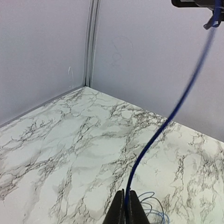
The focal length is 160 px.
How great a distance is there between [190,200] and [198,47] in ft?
1.519

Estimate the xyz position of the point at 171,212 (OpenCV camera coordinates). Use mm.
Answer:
(116, 202, 257)

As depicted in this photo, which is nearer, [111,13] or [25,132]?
[25,132]

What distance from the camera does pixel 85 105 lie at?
1.874 feet

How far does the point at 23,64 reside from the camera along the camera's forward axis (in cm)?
44.2

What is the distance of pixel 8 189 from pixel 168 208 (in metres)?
0.338

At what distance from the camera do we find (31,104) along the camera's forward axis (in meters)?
0.530

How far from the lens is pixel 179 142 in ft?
1.455

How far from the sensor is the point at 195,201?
273 millimetres

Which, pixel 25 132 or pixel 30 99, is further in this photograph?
pixel 30 99

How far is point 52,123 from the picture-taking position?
46.3 centimetres

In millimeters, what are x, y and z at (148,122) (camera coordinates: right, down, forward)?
(121, 37, 519)

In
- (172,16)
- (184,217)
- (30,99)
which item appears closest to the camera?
(184,217)

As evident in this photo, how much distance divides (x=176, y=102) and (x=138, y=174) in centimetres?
34.8

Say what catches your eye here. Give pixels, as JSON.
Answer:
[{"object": "single thin blue cable", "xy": [162, 127]}]

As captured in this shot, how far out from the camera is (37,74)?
1.655 ft

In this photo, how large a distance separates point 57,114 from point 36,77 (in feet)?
0.512

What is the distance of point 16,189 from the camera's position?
0.861ft
